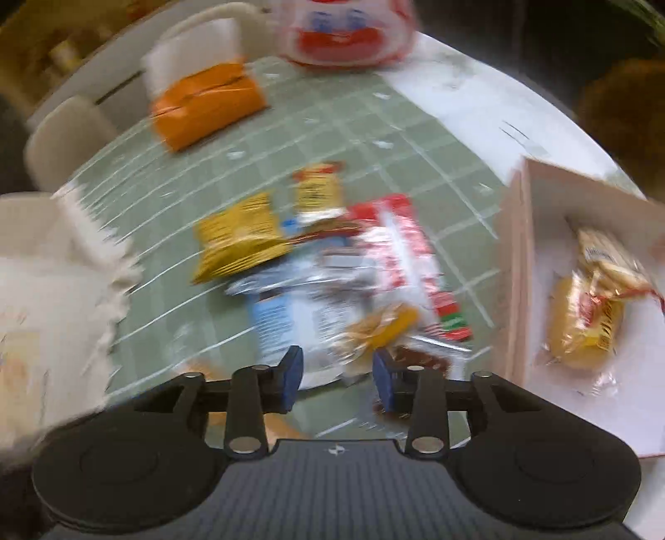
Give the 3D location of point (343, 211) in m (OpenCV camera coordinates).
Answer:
(0.005, -0.054, 0.239)

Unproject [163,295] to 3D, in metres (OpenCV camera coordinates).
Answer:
(-0.167, 0.014, 0.268)

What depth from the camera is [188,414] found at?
0.211ft

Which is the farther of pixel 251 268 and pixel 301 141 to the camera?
pixel 301 141

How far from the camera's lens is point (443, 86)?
1.093 ft

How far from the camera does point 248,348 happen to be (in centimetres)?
23.0

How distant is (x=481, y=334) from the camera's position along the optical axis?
0.20m

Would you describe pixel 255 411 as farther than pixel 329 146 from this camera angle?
No

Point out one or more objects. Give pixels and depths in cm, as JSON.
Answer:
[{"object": "yellow bun packet", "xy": [590, 324], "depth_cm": 15.1}, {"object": "pink box", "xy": [515, 266], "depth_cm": 16.7}, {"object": "small golden snack", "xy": [382, 328], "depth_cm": 19.7}]

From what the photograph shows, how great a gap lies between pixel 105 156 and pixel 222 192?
1.051 feet

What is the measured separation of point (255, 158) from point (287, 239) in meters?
0.15

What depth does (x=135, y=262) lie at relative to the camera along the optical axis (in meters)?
0.30

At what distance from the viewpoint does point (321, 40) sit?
0.34 metres

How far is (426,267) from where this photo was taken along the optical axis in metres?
0.22

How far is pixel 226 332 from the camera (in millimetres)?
239

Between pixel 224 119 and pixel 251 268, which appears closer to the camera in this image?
pixel 251 268

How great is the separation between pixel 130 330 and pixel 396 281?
0.26 m

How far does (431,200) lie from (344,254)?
0.10m
